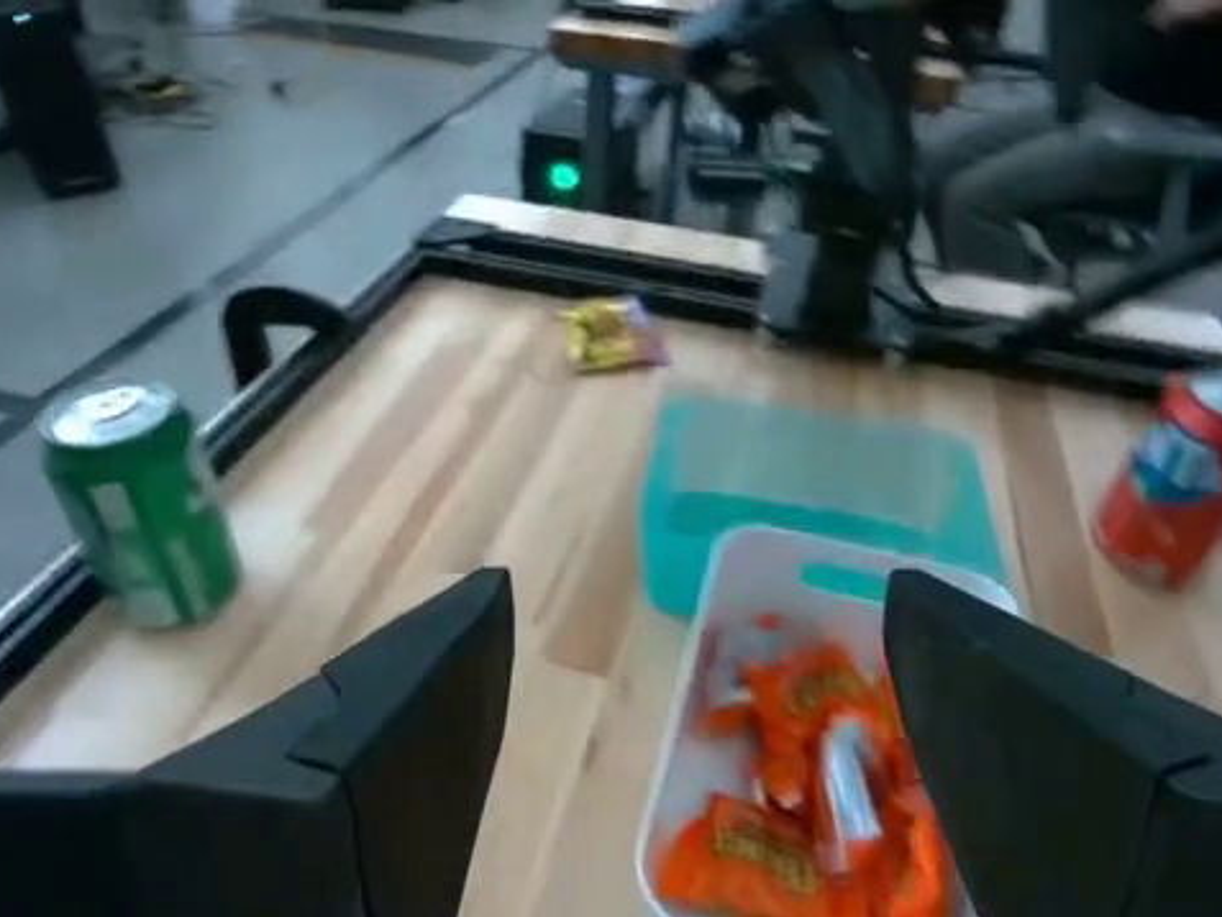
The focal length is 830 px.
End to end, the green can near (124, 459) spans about 126 millimeters.
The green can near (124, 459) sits 361 millimeters from the camera.
